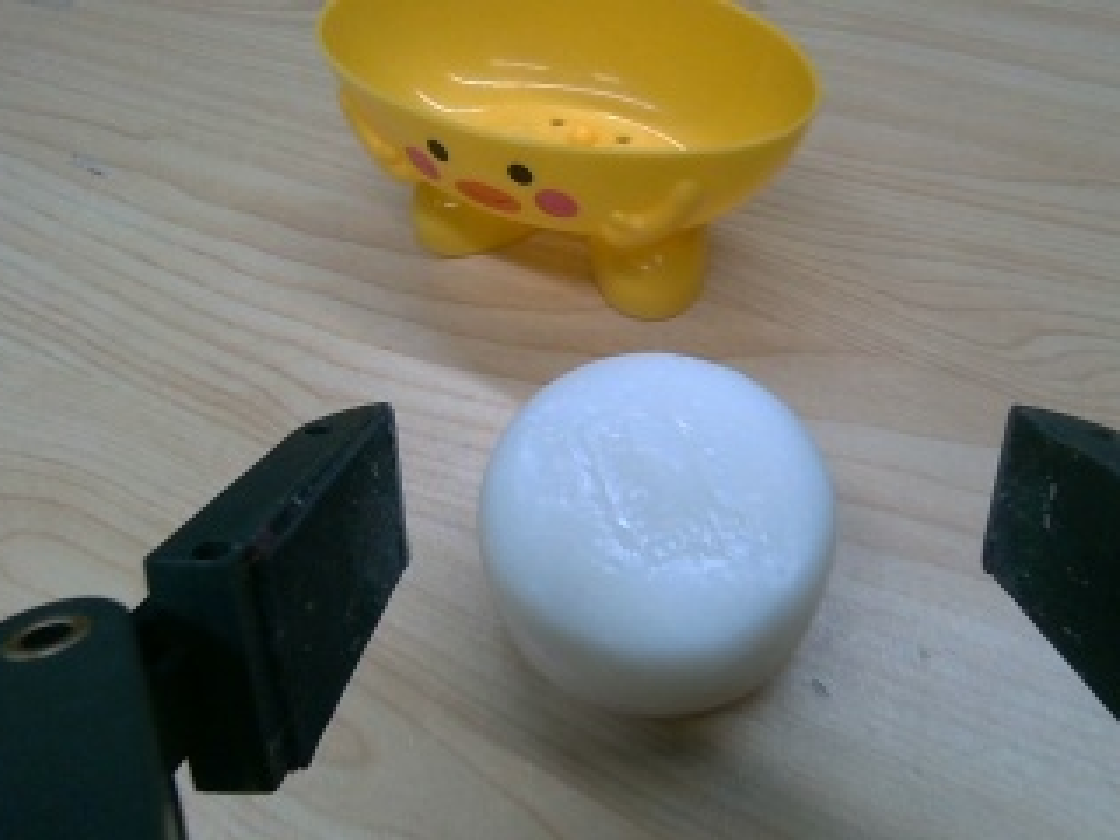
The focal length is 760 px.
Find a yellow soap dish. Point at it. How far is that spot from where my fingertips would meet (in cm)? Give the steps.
Where the fingertips would meet: at (692, 464), depth ≈ 11.2 cm
Yellow soap dish: at (572, 117), depth ≈ 21.4 cm
Ahead = object depth − fingertip depth = 21.4 − 11.2 = 10.2 cm
Right of the fingertips ≈ -2.6 cm
Down from the fingertips ≈ -9.2 cm
Straight-line distance = √(ahead² + right² + down²) = √(10.2² + (-2.6)² + (-9.2)²) = 14.0 cm
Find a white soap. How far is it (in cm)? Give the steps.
Location: (656, 526)
Opposite edges: (658, 355), (658, 715)
Size in pixels = 715 − 355 = 360 px
True size ≈ 6.5 cm
Distance = focal length × true size / size in pixels = 760 × 6.5 / 360 = 13.7 cm
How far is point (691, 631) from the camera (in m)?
0.119
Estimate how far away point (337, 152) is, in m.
0.247
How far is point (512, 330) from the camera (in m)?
0.202
